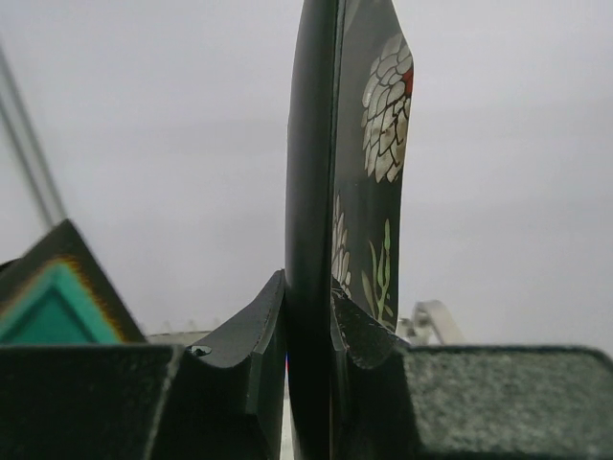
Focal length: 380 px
Point (89, 304) sits 13 in from the camera.
The distance from the camera to point (290, 303) comes out to 4 in.
Between point (192, 175) and point (105, 41), the one closer to the camera is point (105, 41).
